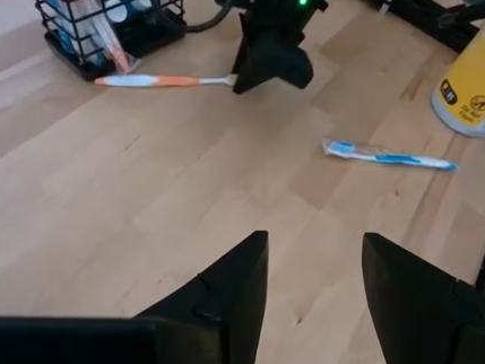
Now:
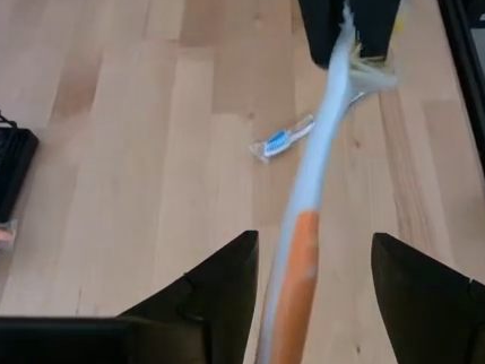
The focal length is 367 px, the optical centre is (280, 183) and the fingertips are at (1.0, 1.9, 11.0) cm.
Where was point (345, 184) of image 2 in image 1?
[369, 211]
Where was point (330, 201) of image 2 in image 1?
[351, 213]
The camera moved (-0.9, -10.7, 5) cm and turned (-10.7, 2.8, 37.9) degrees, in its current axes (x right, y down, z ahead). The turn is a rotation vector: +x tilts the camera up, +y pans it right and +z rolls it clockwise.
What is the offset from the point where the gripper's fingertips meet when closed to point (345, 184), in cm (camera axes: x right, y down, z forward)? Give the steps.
Same point in image 1: (369, 211)
Lens distortion: small
Corrected for the turn = (369, 211) rotated by (10.7, -2.8, -37.9) degrees = (329, 92)
Shift in y = 92 - 184 = -92 px
Pixels from centre = 92 - 183 = -91 px
Depth = (focal length * move down - pixels from centre * move ahead) / shift = (367 * (-10.7) - (-91) * 5) / (-92) = (-3926.9 - (-455)) / (-92) = -3471.9 / (-92) = 37.7 cm
Right of the camera = (x - centre x) * depth / focal length = (345 - 280) * 37.7 / 367 = 6.7 cm
Down from the camera = (y - centre y) * depth / focal length = (184 - 183) * 37.7 / 367 = 0.1 cm
From the fingertips = (right, down, depth) - fingertips = (6.7, 0.1, 37.7) - (1.0, 1.9, 11.0) = (5.7, -1.8, 26.7) cm
Between the fingers? no
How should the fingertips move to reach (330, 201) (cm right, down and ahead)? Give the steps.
Same point in image 1: (351, 213)
Lens distortion: small
Corrected for the turn = (351, 213) rotated by (10.7, -2.8, -37.9) degrees = (316, 105)
Shift in y = 105 - 201 = -96 px
Pixels from centre = 105 - 183 = -78 px
Depth = (focal length * move down - pixels from centre * move ahead) / shift = (367 * (-10.7) - (-78) * 5) / (-96) = (-3926.9 - (-390)) / (-96) = -3536.9 / (-96) = 36.8 cm
Right of the camera = (x - centre x) * depth / focal length = (330 - 280) * 36.8 / 367 = 5.0 cm
Down from the camera = (y - centre y) * depth / focal length = (201 - 183) * 36.8 / 367 = 1.8 cm
From the fingertips = (right, down, depth) - fingertips = (5.0, 1.8, 36.8) - (1.0, 1.9, 11.0) = (4.0, -0.1, 25.8) cm
Between the fingers? no
